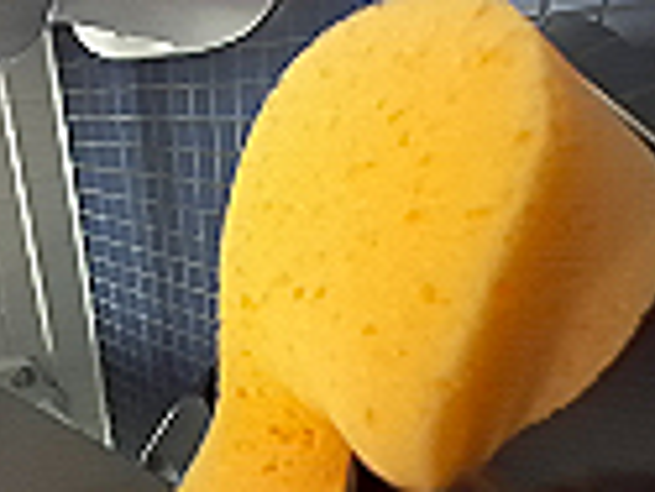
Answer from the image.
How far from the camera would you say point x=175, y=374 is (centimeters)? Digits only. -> 97.9
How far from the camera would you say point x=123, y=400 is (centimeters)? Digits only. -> 115.0
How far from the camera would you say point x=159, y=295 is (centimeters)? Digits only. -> 94.7
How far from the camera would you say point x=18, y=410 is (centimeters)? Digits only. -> 23.5
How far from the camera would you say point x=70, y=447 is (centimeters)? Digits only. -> 23.1
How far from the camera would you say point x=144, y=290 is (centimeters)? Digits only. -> 97.6
